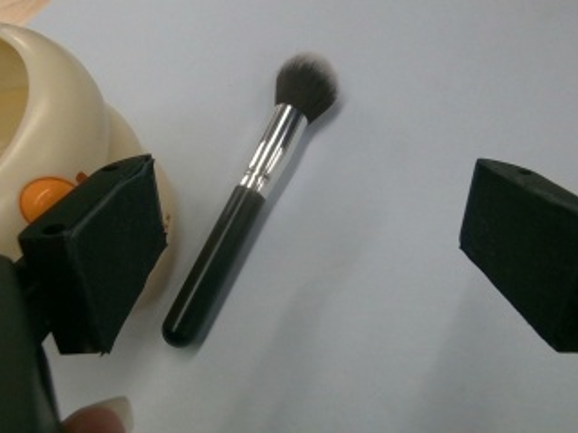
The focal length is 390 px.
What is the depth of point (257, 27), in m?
0.258
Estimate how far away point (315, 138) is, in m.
0.219
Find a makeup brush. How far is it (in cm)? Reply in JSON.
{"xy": [306, 85], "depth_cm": 20.8}
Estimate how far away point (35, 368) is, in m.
0.050
